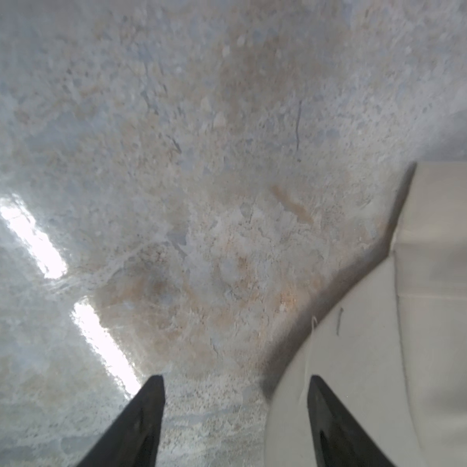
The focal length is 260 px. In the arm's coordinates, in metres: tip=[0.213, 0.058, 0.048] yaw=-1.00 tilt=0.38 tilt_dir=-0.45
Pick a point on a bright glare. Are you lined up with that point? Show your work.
Bright glare: at (14, 213)
Where the gripper would land: (212, 325)
Offset right in the image ≈ -0.069 m
Offset up in the image ≈ 0.057 m
Image right, in the arm's axes = (cos(yaw), sin(yaw)) = (cos(-1.00), sin(-1.00)) = (0.540, -0.841)
Image up, in the arm's axes = (-sin(yaw), cos(yaw)) = (0.841, 0.540)
Move = offset right · image right + offset up · image up = -0.069 · (0.540, -0.841) + 0.057 · (0.841, 0.540) = (0.011, 0.089) m
New position = tip + move = (0.213, 0.058) + (0.011, 0.089) = (0.224, 0.147) m
Distance to move = √(0.011² + 0.089²) = 0.090 m
Lined up (within 0.02 m)? 0.090 ≥ 0.02, so no
